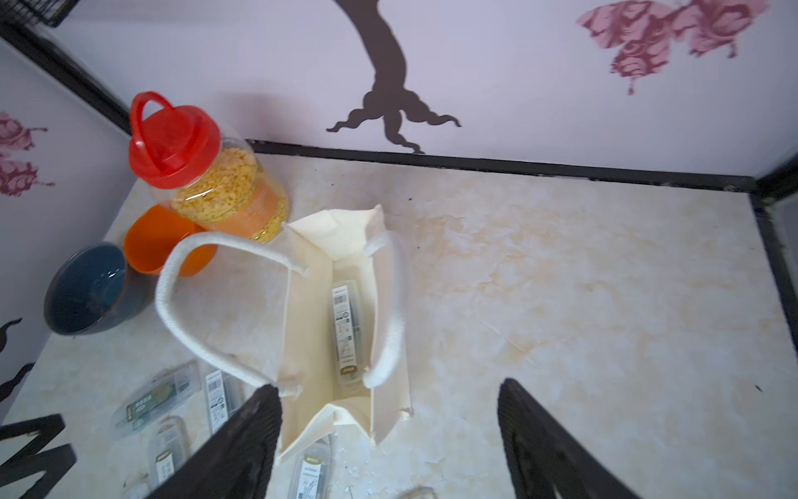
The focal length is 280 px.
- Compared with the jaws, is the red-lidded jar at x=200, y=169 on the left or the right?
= left
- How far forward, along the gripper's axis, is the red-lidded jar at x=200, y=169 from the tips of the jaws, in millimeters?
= 285
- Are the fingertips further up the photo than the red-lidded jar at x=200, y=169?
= no
